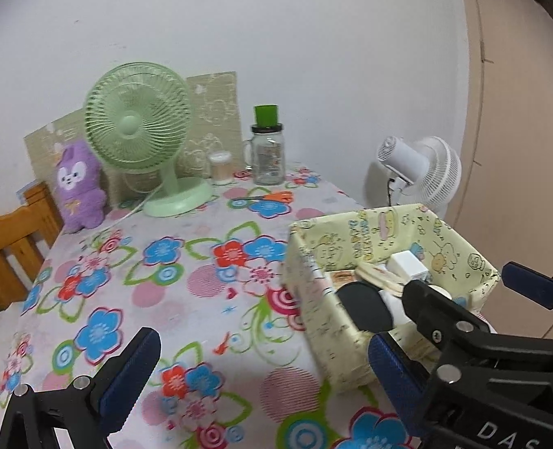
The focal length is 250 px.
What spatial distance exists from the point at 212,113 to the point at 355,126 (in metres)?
0.444

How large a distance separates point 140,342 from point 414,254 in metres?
0.338

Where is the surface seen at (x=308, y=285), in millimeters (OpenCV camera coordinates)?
(28, 53, 213)

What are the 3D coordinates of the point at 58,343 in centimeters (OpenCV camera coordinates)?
(-30.7, 15.5, 22.1)

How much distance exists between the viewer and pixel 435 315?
0.081m

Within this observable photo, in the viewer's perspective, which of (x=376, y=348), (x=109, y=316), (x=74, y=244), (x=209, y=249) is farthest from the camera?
(x=74, y=244)

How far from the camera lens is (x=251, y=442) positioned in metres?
0.155

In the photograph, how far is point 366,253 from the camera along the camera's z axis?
301 mm

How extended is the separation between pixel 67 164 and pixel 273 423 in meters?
0.651

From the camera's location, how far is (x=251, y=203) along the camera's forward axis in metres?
0.514

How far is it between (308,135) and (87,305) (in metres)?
0.687

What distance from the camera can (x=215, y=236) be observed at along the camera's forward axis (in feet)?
1.379

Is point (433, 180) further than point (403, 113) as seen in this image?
No

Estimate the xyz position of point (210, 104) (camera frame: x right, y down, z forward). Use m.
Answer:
(-0.161, -0.311, 0.575)

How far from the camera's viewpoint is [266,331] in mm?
259

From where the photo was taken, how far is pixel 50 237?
49.1 centimetres

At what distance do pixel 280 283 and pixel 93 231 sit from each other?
45.9 cm

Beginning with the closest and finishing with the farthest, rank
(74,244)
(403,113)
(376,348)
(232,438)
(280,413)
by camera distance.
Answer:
(376,348)
(232,438)
(280,413)
(74,244)
(403,113)

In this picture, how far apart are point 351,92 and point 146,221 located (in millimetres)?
679

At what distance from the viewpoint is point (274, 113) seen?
1.689ft

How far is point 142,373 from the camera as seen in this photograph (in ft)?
0.257

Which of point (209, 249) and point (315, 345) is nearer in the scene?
point (315, 345)
